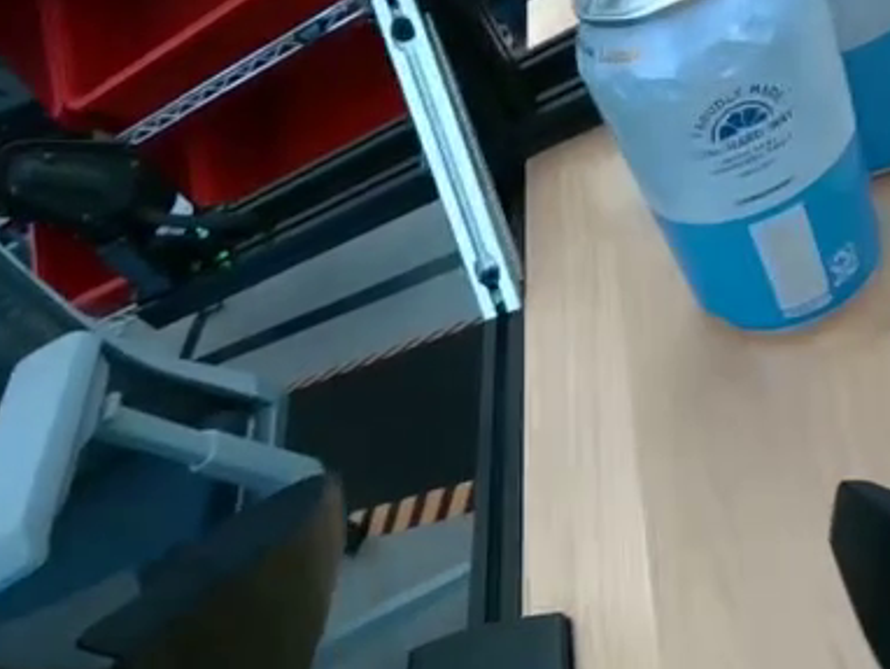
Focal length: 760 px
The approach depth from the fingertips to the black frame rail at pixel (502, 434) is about 169 mm.
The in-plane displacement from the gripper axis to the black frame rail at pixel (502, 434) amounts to 15 mm to the left and 71 mm down.
